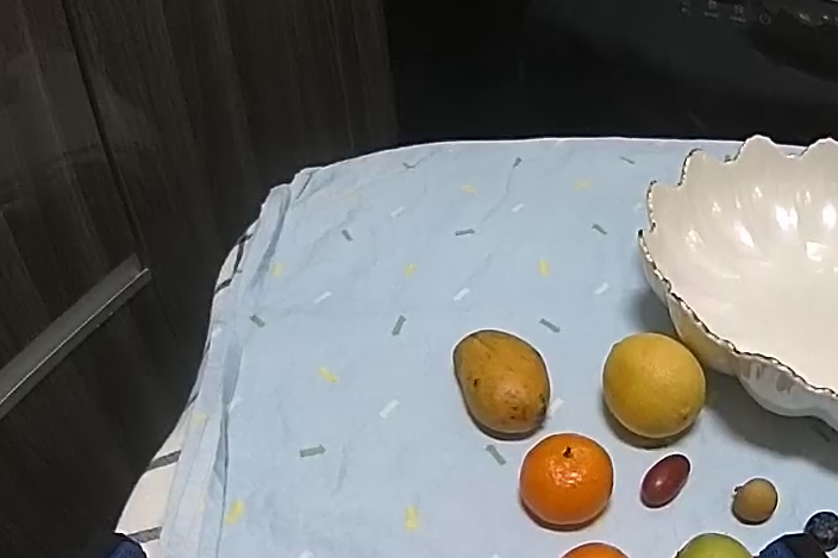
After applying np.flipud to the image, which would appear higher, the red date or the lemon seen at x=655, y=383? the red date
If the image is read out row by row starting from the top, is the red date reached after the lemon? yes
